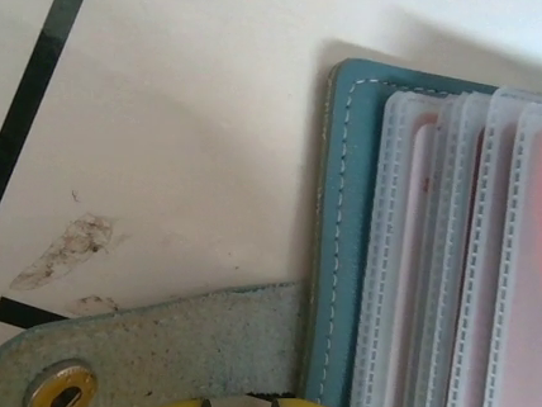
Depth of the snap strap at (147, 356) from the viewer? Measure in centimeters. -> 8.3 cm
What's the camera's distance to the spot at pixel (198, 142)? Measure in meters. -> 0.086 m
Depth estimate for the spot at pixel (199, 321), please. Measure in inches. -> 3.5 in
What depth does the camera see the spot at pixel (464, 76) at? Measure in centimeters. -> 10.6 cm
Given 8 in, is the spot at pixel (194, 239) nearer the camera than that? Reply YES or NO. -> YES
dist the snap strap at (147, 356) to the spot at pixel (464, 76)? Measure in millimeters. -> 82 mm
